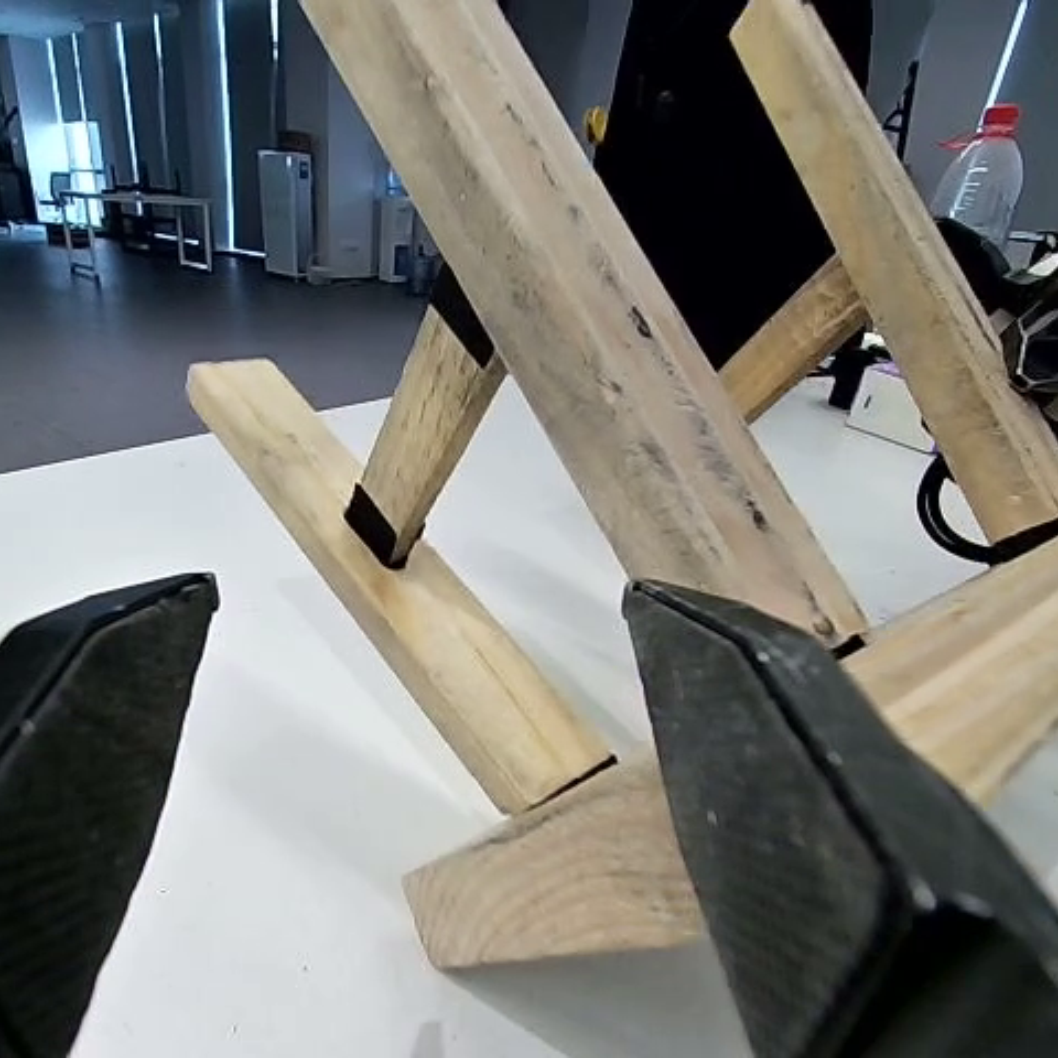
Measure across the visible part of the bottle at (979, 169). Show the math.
Physical size ≈ 6.9 cm
Opposite edges: (955, 163), (1021, 180)
Size in the image = sqrt((1021 - 955)^2 + (180 - 163)^2) = 68 px
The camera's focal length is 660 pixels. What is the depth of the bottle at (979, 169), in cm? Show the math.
Depth = focal length * physical size / size in the image = 660 * 6.9 / 68 = 67.0 cm
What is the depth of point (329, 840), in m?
0.206
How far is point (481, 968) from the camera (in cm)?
18.1
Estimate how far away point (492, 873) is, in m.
0.146
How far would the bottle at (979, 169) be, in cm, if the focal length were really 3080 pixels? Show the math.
Depth = focal length * physical size / size in the image = 3080 * 6.9 / 68 = 312.5 cm
